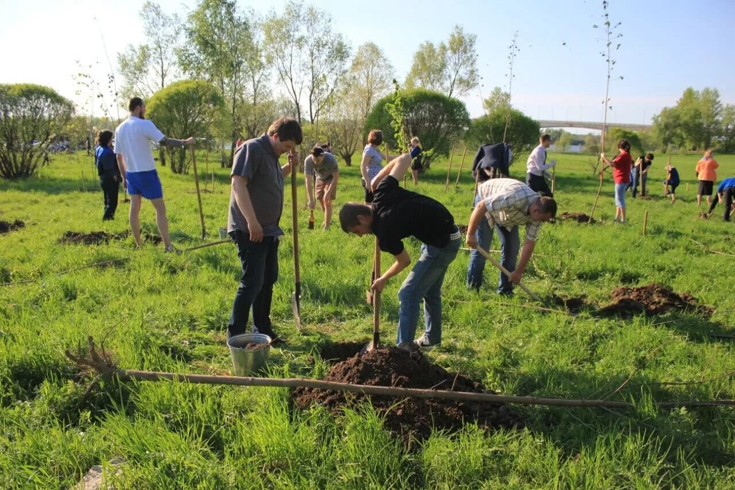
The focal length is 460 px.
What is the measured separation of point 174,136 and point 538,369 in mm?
18412

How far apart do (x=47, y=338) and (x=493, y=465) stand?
3321 millimetres

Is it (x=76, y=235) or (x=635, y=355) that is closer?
(x=635, y=355)

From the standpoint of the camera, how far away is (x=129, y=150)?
231 inches

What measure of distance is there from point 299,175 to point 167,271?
16923 millimetres

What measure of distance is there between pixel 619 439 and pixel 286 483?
1816mm

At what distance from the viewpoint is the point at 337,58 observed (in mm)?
26453

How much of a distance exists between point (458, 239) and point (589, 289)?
287 cm

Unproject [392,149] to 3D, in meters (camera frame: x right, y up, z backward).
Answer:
(1.14, 4.34, -20.94)

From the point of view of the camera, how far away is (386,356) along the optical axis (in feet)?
10.1

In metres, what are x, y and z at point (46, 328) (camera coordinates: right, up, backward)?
(-2.64, -0.69, -3.78)

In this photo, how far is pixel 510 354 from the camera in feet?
12.3

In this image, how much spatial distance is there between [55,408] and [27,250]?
464cm

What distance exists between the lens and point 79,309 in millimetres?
4367

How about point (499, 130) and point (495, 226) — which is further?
point (499, 130)

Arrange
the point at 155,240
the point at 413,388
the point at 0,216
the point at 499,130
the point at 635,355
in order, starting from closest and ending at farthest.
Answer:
1. the point at 413,388
2. the point at 635,355
3. the point at 155,240
4. the point at 0,216
5. the point at 499,130

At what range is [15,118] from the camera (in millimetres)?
14000

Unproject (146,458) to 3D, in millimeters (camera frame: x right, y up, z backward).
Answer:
(-1114, -1075, -2322)

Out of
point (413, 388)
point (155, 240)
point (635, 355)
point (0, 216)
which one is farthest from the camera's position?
point (0, 216)

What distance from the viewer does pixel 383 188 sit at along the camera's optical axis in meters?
3.30

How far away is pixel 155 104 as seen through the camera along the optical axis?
17.9 metres

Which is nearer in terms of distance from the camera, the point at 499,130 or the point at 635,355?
the point at 635,355

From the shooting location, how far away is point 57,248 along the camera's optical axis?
6391 millimetres
